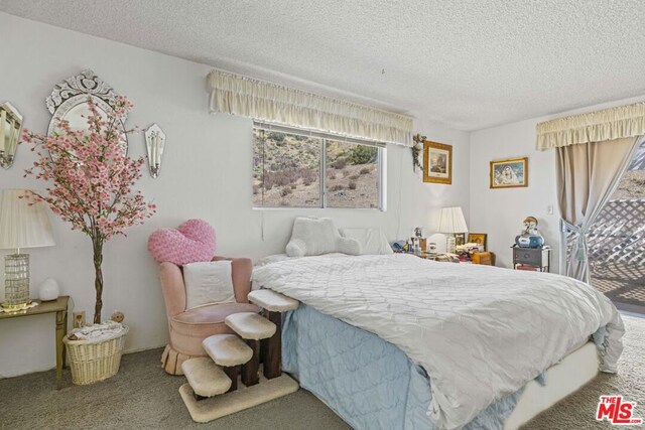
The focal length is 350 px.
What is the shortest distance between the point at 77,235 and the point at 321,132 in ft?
7.80

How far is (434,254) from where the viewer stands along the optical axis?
13.6 ft

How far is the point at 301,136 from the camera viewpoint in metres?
3.62

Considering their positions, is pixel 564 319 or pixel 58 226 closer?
pixel 564 319

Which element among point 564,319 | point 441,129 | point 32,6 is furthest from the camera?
point 441,129

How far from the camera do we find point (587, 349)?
2.10 m

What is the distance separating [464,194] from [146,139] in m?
4.20

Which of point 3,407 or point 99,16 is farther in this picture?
point 99,16

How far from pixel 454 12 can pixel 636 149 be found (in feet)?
9.84

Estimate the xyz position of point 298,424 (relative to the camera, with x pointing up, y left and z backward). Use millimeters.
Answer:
(-1044, 118, -1722)

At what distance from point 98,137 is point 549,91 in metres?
3.95

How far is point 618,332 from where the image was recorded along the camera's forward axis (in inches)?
87.4

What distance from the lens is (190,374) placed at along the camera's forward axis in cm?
189

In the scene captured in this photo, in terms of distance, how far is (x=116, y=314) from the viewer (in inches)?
100

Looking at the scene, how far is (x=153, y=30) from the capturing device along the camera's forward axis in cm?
242

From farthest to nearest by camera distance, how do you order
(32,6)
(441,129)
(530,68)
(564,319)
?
(441,129), (530,68), (32,6), (564,319)

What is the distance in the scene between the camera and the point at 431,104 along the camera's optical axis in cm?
392

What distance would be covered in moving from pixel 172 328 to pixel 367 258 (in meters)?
1.59

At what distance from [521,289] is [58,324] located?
2708 millimetres

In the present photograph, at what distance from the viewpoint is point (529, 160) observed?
4.45 m

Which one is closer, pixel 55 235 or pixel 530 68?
pixel 55 235

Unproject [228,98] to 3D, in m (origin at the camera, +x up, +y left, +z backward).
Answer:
(1.00, 0.81, -2.96)

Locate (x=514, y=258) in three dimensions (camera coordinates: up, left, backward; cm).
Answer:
(-54, -238, -429)
